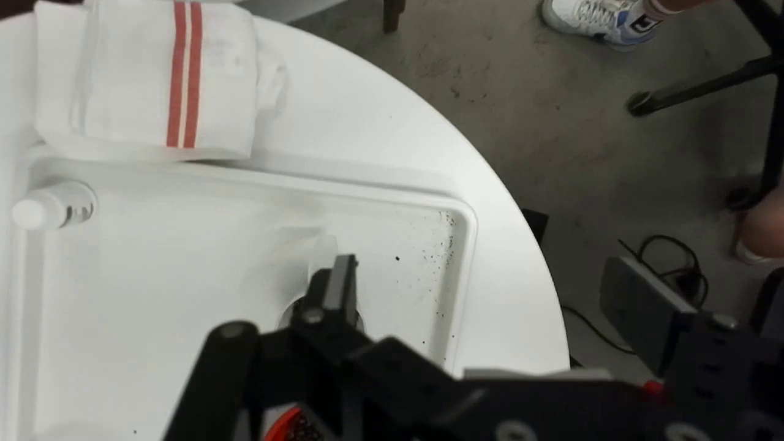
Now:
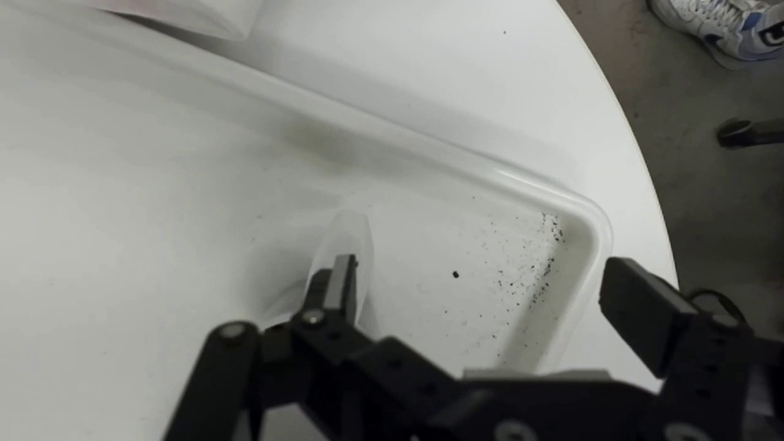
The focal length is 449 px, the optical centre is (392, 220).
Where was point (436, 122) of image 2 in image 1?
[365, 175]
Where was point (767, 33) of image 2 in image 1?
[636, 24]
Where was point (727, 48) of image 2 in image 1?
[613, 40]
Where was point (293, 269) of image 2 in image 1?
[302, 277]
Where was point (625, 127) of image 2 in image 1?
[474, 151]
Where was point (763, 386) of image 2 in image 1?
on the gripper
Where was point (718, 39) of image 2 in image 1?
[604, 35]
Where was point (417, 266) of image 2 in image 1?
[374, 258]
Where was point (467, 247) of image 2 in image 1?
[400, 241]
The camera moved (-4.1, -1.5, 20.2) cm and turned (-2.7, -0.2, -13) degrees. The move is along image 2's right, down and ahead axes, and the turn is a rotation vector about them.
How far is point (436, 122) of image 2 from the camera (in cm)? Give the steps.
Match in image 1: (365, 175)
Lens distortion: small
Corrected for the turn = (365, 175) rotated by (2.7, 0.2, 13) degrees = (380, 149)
Shift in x = 380 - 436 = -56 px
Pixels from centre = 380 - 392 = -12 px
Depth = (focal length × move right - pixels from centre × move ahead) / shift = (449 × (-4.1) - (-12) × 20.2) / (-56) = (-1840.9 - (-242.4)) / (-56) = -1598.5 / (-56) = 28.5 cm
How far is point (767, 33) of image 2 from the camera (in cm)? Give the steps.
Match in image 1: (636, 24)
Lens distortion: small
Corrected for the turn = (636, 24) rotated by (2.7, 0.2, 13) degrees = (684, 60)
Shift in x = 684 - 767 = -83 px
Pixels from centre = 684 - 392 = 292 px
Depth = (focal length × move right - pixels from centre × move ahead) / shift = (449 × (-4.1) - 292 × 20.2) / (-83) = (-1840.9 - 5898.4) / (-83) = -7739.3 / (-83) = 93.2 cm
